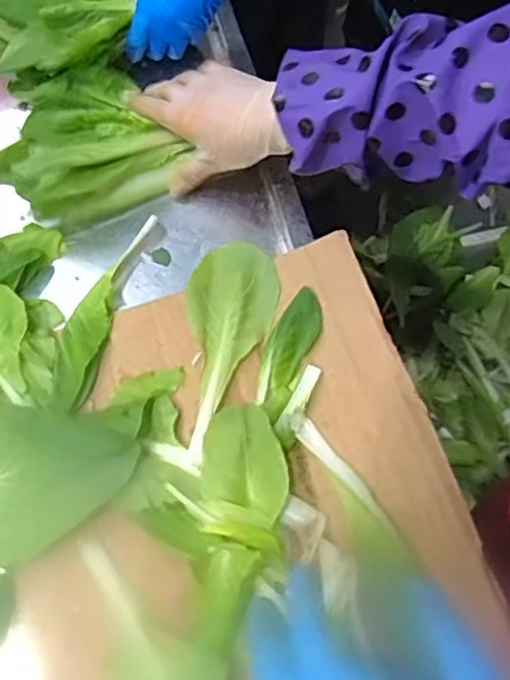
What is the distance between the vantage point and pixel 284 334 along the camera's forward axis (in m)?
0.480

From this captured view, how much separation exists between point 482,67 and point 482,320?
664 mm

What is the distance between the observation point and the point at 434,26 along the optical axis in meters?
0.406

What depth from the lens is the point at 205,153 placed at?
1.607 ft

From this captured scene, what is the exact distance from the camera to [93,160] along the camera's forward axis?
0.482 m

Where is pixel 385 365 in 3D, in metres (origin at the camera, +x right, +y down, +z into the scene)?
(0.085, 0.012, 0.464)

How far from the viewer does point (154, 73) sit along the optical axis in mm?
592

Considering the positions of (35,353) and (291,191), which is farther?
(291,191)

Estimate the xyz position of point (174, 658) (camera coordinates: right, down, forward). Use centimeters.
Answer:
(-4.8, 17.2, 41.9)

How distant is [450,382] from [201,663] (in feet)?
2.163

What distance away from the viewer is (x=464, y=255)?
3.449ft

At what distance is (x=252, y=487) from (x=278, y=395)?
6.1 cm

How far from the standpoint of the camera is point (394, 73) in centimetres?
38.5

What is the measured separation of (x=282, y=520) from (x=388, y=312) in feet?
2.092

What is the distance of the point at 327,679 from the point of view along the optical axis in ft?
1.057

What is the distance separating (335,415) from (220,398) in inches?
3.02

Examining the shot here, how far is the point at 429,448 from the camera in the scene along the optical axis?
0.447 meters

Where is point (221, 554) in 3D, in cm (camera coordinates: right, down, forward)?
(-2.2, 12.0, 42.7)

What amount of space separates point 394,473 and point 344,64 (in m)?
0.258
